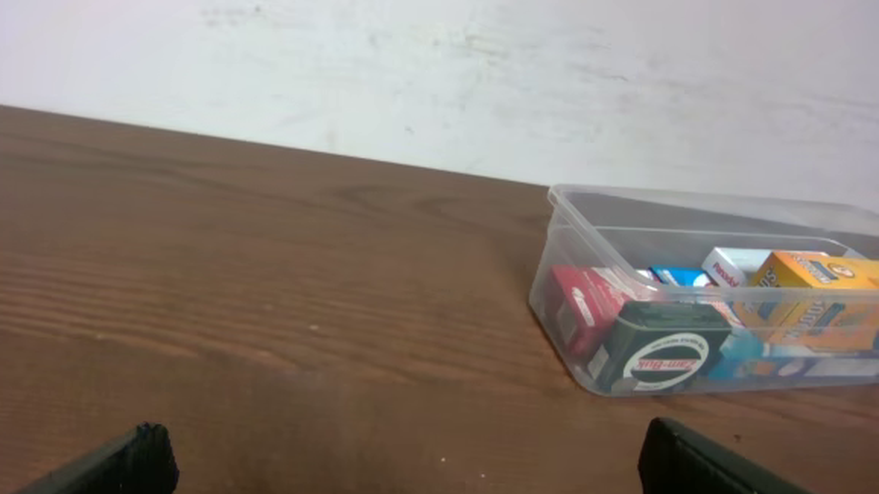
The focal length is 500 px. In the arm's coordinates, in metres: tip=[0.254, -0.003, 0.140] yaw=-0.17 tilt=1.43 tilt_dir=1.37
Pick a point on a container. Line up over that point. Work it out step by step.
Container: at (651, 338)
Where the gripper would land: below the image
Offset right in the image: about 0.172 m
Offset up in the image: about 0.162 m
Image right, in the arm's axes = (cos(yaw), sin(yaw)) = (cos(-0.17), sin(-0.17)) = (0.986, -0.169)
Image up, in the arm's axes = (-sin(yaw), cos(yaw)) = (0.169, 0.986)
Move = offset right * image right + offset up * image up = 0.172 * (0.986, -0.169) + 0.162 * (0.169, 0.986) = (0.197, 0.131) m
Target = tip + move = (0.254, -0.003) + (0.197, 0.131) = (0.451, 0.128) m
Distance to move = sqrt(0.197^2 + 0.131^2) = 0.237 m
Lined up to begin with (within 0.02 m)? 0.237 >= 0.02, so no
